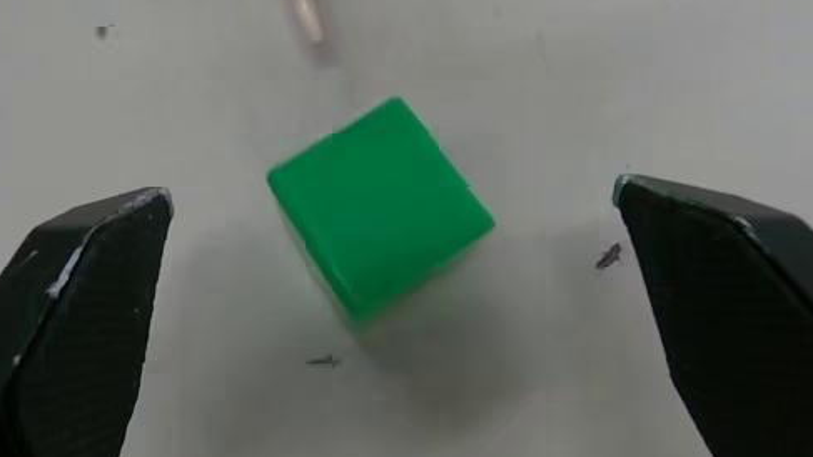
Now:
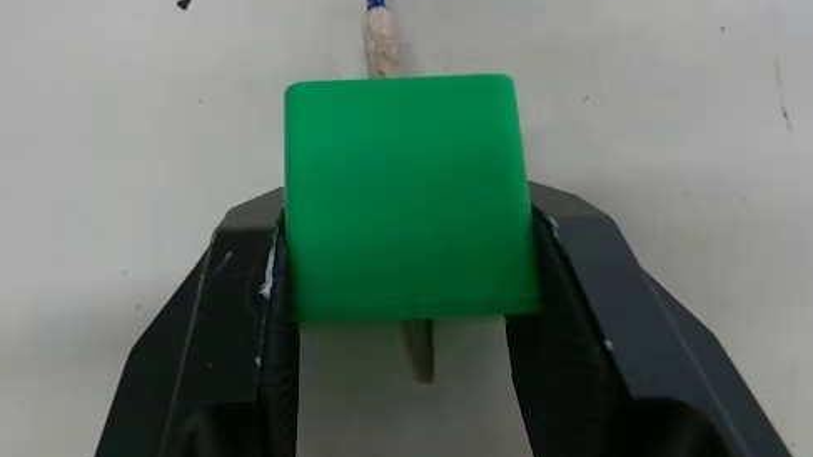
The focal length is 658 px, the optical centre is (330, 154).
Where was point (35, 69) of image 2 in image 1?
out of view
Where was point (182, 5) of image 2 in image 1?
[101, 34]
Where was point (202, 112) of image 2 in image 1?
[128, 107]
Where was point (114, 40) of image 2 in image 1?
[56, 65]
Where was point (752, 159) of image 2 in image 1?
[525, 87]
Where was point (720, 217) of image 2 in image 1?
[506, 129]
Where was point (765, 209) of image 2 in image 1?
[537, 119]
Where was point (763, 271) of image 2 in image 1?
[539, 161]
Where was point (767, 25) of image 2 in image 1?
out of view
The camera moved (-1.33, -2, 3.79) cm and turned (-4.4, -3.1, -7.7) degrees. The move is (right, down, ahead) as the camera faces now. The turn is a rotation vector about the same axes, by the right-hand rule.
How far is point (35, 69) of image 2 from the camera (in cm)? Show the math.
Same point in image 1: out of view, so can't triangulate
Depth ≈ 10.9 cm
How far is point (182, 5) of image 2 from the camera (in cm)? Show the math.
Same point in image 1: (101, 34)
Lens distortion: small
Corrected for the turn = (101, 34) rotated by (4.4, 3.1, 7.7) degrees = (158, -44)
Shift in y = -44 - 5 = -49 px
Pixels from centre = -44 - 154 = -198 px
Depth = (focal length · move down - pixels from centre · move ahead) / shift = (658 · (-2) - (-198) · 3.79) / (-49) = (-1316 - (-750.42)) / (-49) = -565.58 / (-49) = 11.5 cm
